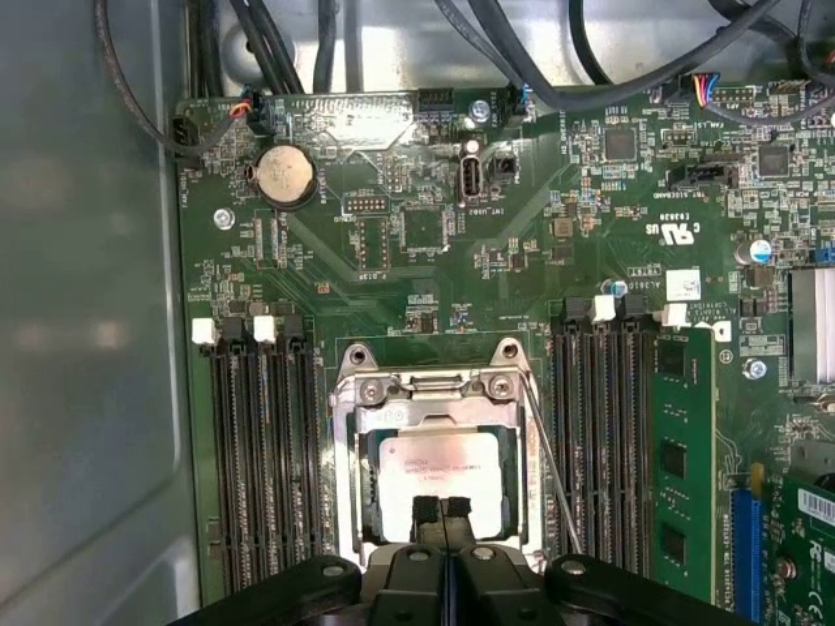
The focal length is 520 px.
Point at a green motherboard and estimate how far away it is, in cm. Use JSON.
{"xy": [616, 260], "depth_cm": 19.2}
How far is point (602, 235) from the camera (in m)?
0.192
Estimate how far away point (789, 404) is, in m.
0.195
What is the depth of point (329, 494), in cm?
19.1
